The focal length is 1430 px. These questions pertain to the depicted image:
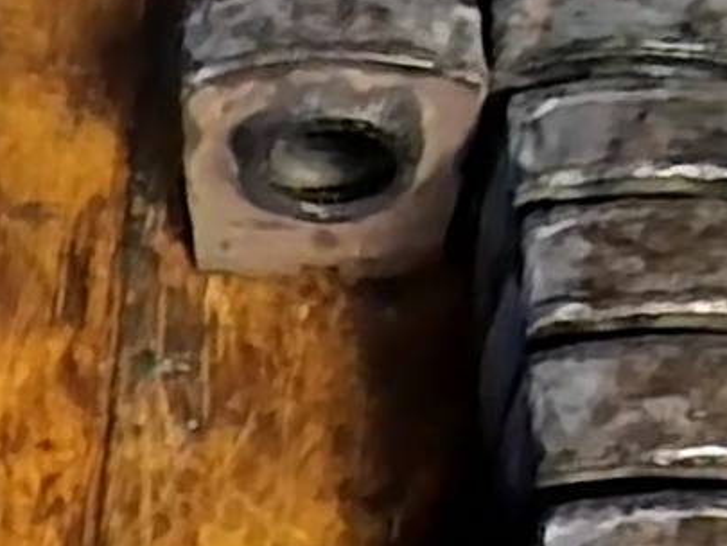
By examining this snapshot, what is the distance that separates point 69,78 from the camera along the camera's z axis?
96.8 cm

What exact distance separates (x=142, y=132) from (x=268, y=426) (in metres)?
0.24

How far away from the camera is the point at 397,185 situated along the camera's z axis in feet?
2.60

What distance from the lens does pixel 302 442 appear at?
2.682 feet

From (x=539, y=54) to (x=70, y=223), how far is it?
317 mm

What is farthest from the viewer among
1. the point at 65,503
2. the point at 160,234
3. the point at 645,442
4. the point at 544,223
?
the point at 160,234

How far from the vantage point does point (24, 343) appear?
2.764 feet

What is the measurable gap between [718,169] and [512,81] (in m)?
0.12

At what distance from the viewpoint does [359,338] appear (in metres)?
0.87

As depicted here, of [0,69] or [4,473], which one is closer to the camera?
[4,473]

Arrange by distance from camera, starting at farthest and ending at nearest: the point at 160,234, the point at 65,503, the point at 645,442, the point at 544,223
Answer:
the point at 160,234 → the point at 65,503 → the point at 544,223 → the point at 645,442

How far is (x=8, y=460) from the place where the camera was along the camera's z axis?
798mm

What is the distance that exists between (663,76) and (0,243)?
0.41 meters

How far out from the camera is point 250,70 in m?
0.74

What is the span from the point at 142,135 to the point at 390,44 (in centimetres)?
25.5

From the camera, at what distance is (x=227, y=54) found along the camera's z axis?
0.74m

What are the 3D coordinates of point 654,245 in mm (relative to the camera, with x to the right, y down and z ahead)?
(135, -13, 685)

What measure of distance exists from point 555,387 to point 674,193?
0.390ft

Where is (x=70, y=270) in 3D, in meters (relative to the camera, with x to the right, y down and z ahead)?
(-0.181, -0.002, 0.875)

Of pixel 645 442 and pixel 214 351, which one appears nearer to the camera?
pixel 645 442

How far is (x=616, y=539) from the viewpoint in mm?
608

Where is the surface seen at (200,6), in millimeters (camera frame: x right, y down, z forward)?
(-88, -144, 766)

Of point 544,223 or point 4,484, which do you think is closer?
point 544,223
